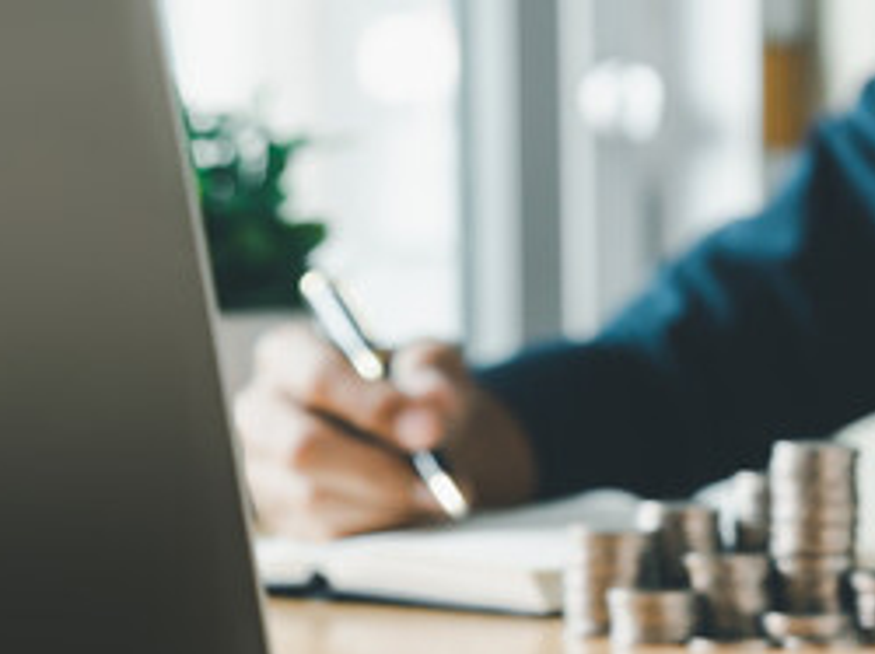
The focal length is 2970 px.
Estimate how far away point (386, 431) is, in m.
1.057
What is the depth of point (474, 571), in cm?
95.5
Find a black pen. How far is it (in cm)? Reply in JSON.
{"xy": [372, 372], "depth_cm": 108.8}
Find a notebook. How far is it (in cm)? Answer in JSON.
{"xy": [449, 557], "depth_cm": 96.1}
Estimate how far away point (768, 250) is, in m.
1.297
